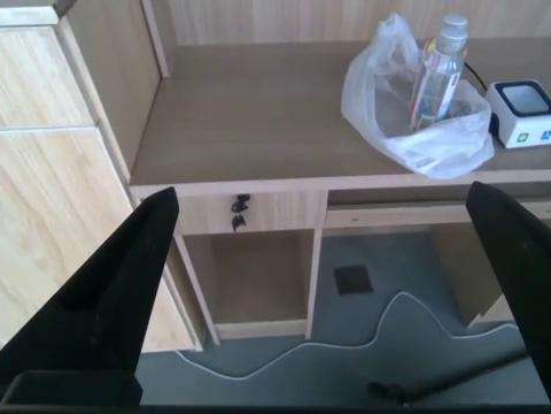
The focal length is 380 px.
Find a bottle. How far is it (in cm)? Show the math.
Location: (442, 62)
Opposite edges: (419, 74), (455, 85)
Size in the image = √((455 - 419)² + (85 - 74)²) = 38 px
Physical size ≈ 5.6 cm
Distance = focal length · physical size / size in the image = 380 · 5.6 / 38 = 56.0 cm
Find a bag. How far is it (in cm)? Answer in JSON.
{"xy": [442, 151], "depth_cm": 55.6}
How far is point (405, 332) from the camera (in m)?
1.119
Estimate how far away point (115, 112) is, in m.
0.553
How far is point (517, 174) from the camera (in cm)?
63.3
